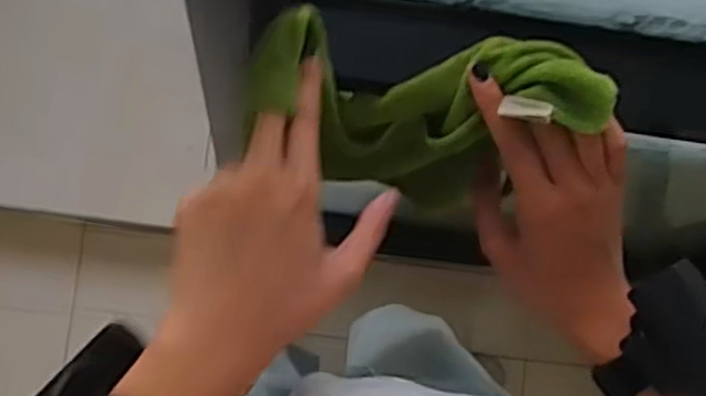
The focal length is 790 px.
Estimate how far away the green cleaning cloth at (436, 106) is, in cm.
42.1
